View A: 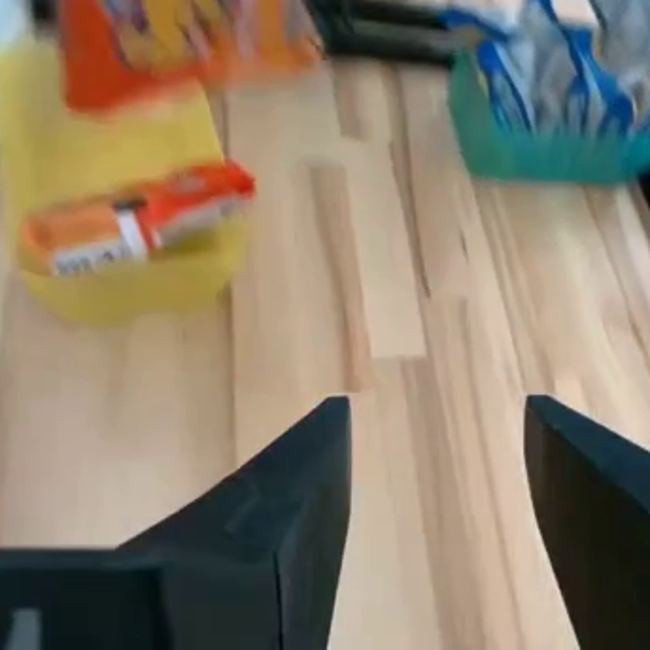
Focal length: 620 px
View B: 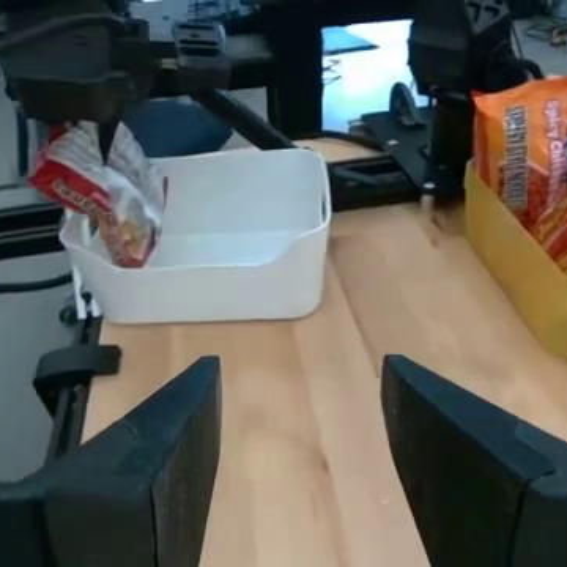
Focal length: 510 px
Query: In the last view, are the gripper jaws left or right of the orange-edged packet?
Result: left
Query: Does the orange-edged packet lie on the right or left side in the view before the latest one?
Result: left
